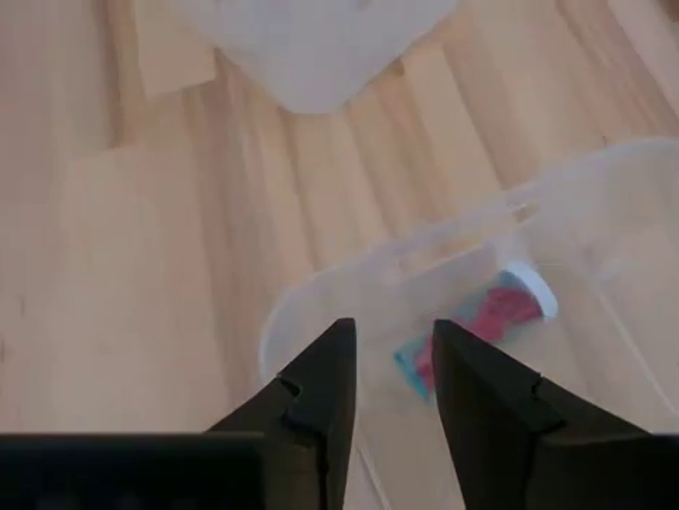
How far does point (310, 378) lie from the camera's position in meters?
0.074

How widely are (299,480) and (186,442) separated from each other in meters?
0.015

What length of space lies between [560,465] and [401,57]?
230mm

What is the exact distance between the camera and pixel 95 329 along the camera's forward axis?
21.6cm

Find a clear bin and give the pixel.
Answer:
(331,291)

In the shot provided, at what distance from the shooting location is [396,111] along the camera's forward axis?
233 millimetres

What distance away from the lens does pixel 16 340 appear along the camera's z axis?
8.61 inches

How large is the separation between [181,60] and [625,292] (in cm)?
25.5

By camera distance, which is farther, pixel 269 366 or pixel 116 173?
pixel 116 173

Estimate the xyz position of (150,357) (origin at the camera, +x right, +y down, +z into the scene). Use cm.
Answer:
(-8.5, 4.6, 20.9)

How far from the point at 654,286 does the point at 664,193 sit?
4.6 cm

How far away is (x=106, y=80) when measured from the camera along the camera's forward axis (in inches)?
10.30

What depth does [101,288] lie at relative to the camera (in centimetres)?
22.2

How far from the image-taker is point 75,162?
24.7 centimetres

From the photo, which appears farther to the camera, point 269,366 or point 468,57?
point 468,57

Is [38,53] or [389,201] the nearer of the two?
[389,201]

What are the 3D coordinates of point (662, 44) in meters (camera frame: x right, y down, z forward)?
(0.165, -0.107, 0.228)

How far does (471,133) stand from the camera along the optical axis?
0.736 feet
